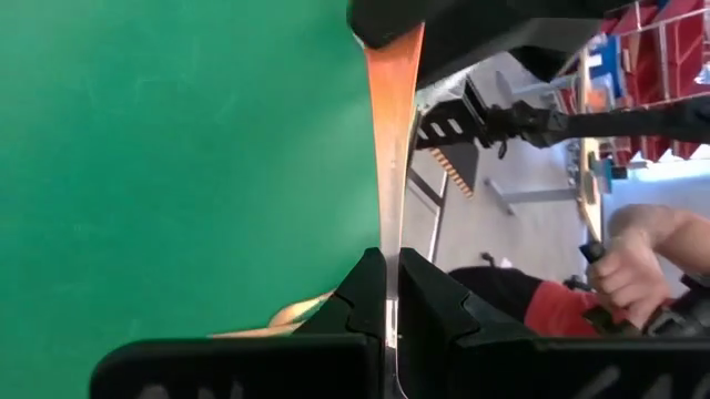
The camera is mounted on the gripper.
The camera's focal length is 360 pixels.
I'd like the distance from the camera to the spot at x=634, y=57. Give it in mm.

~3635 millimeters

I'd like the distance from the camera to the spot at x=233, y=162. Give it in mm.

~339 millimeters

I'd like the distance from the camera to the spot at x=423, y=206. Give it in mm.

~2073 millimeters

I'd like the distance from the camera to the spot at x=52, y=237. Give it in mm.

~233 millimeters

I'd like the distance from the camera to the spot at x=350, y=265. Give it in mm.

~457 millimeters

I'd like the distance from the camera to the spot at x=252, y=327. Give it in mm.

~343 millimeters

